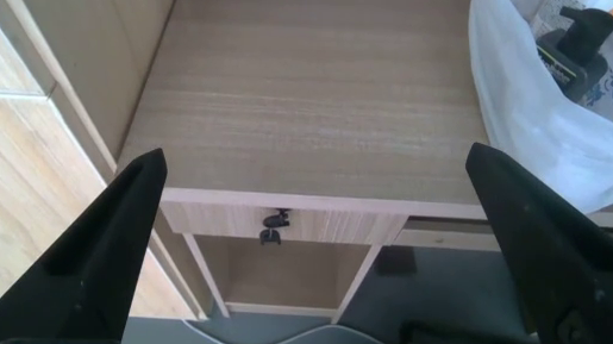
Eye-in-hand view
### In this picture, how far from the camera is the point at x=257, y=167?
I'd estimate 41.1cm.

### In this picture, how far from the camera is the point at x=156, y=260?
I'd estimate 59.1cm.

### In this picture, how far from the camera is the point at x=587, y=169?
I'd estimate 34.4cm.

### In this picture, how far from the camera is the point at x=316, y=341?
I'd estimate 100.3cm.

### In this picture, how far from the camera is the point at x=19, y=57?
I'd estimate 26.8cm.

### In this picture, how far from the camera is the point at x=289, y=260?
I'd estimate 98.7cm.

